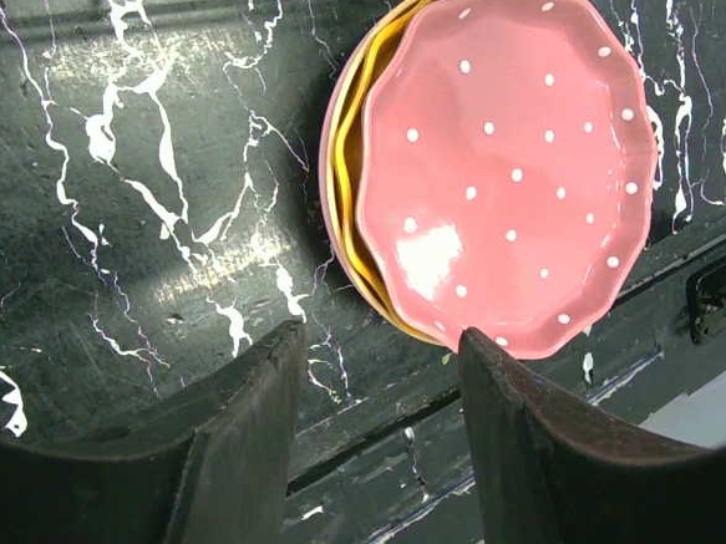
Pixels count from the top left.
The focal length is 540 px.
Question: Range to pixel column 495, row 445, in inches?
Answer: Around 3.8 inches

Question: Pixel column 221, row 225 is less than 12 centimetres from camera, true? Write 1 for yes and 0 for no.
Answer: 0

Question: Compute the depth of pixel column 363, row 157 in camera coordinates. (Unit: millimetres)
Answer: Around 235 millimetres

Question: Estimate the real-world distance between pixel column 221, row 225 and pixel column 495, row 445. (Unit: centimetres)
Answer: Around 21.0 centimetres

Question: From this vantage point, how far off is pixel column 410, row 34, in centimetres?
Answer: Around 23.7 centimetres

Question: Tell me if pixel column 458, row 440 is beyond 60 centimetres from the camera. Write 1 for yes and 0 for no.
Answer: 0

